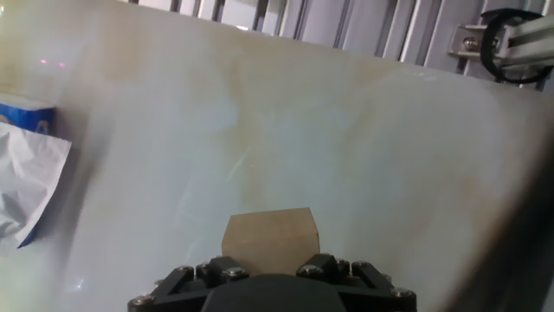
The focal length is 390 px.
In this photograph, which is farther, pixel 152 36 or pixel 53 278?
pixel 53 278

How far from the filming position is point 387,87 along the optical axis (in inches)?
15.06

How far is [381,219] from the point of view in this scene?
1.304 ft

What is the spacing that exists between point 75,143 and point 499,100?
418 mm

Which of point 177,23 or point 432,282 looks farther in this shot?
point 432,282

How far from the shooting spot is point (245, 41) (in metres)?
0.38

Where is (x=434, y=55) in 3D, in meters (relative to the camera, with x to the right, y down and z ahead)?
(0.150, -0.094, 0.380)

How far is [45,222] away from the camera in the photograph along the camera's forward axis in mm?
397

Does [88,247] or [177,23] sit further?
[88,247]

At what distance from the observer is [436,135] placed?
0.39 meters

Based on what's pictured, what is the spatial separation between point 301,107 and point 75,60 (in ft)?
0.73

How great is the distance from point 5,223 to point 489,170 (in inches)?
18.20

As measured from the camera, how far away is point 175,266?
0.40 metres

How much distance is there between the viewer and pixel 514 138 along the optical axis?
388 millimetres

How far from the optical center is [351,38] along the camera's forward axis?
1.243 feet

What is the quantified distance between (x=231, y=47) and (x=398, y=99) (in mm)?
171

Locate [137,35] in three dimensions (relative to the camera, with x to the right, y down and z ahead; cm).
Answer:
(-13.7, -11.2, 37.7)
